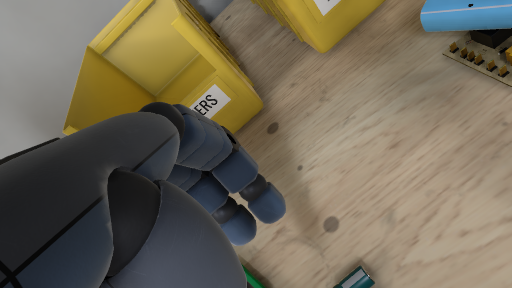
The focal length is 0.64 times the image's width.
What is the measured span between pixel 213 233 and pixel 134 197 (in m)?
0.021

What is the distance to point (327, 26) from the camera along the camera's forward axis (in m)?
0.314

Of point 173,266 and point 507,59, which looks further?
point 507,59

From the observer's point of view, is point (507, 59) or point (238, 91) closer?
point (507, 59)

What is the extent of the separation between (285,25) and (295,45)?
0.131 ft

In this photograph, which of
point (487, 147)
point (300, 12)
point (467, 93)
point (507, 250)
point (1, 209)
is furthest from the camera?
point (300, 12)

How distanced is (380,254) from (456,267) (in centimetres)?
3.9

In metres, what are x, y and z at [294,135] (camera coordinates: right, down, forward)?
(0.034, -0.008, 0.296)

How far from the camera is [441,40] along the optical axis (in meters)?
0.253

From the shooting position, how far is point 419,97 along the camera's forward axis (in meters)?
0.238

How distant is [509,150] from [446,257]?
70mm

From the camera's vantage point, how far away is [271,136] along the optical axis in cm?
31.5

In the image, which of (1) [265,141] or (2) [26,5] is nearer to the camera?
(1) [265,141]

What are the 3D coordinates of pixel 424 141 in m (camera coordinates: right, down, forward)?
(0.110, -0.002, 0.217)

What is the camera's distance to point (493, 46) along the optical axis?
0.713 feet

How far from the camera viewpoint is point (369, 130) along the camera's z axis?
249 mm

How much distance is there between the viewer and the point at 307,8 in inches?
11.70

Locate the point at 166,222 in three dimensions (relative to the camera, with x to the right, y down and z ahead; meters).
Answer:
(-0.019, 0.017, 0.070)

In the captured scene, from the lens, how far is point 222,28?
1.760 ft

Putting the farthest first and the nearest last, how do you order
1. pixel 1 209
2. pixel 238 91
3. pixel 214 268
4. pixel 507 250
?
pixel 238 91 > pixel 507 250 > pixel 214 268 > pixel 1 209

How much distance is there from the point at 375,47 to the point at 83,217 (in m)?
0.290

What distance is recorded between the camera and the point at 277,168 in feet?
0.940

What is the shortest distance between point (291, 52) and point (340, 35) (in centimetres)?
6.5
